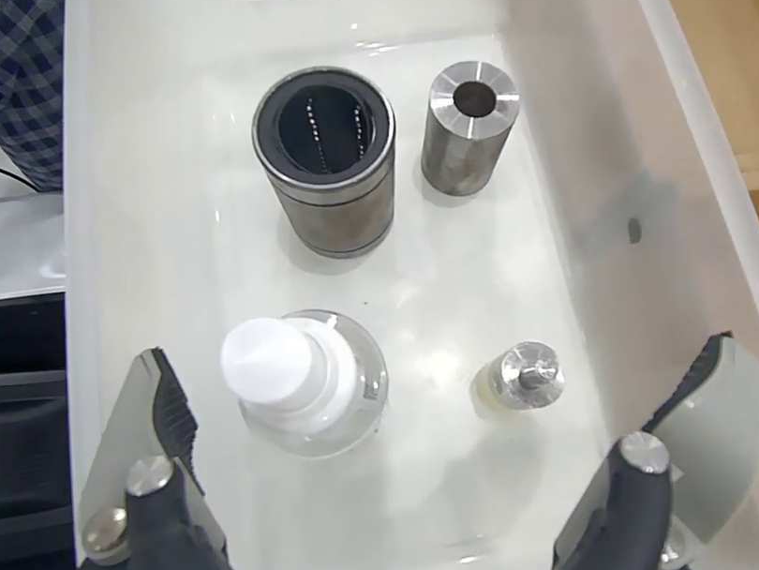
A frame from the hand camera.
* **the smaller metal cylinder at pixel (471, 99) tip-to-tip length:** 6 centimetres
* **the smaller metal cylinder at pixel (471, 99) breadth:** 4 centimetres
